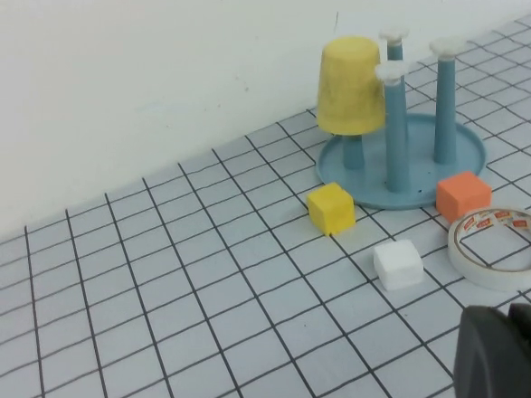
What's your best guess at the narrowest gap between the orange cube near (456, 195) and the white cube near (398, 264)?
Roughly 6.7 cm
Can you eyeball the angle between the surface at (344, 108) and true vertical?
Roughly 6 deg
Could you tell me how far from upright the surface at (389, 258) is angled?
Roughly 87 deg
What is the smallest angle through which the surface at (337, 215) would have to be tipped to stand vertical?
Roughly 4 deg
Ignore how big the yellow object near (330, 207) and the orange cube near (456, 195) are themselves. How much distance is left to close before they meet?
Roughly 8.1 cm
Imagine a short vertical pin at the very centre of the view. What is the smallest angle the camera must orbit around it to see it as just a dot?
Roughly 54 deg
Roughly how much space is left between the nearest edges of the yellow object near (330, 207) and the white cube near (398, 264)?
Roughly 6.7 cm
